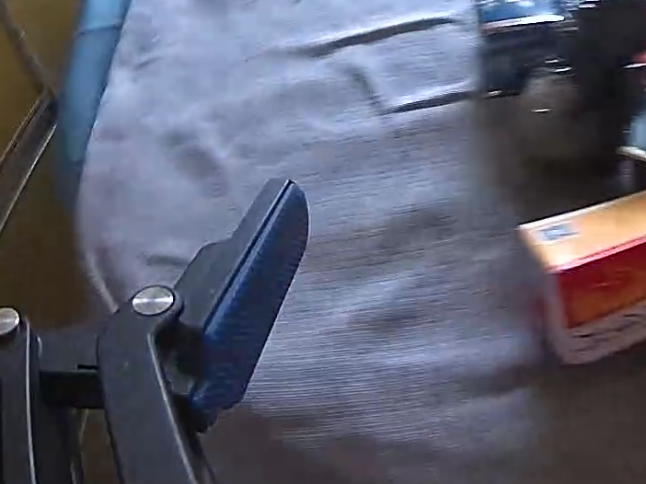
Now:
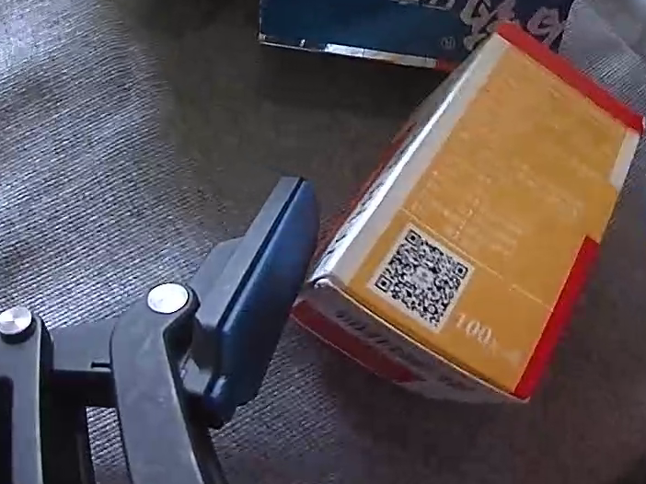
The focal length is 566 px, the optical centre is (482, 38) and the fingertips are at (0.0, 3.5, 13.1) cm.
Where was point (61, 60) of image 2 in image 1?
[453, 205]
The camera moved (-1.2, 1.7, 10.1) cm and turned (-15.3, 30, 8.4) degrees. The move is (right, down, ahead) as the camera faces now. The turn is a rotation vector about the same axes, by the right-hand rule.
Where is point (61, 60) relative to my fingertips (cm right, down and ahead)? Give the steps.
Same point in image 1: (453, 205)
Lens distortion: too large to triangulate
Depth ≈ 14.4 cm
Right of the camera ≈ -13.4 cm
Down from the camera ≈ 0.7 cm
From the fingertips = (right, down, depth) - fingertips = (-13.4, 0.7, 14.4) - (0.0, 3.5, 13.1) = (-13.4, -2.8, 1.3) cm
Would closing now pinch that exact spot? no
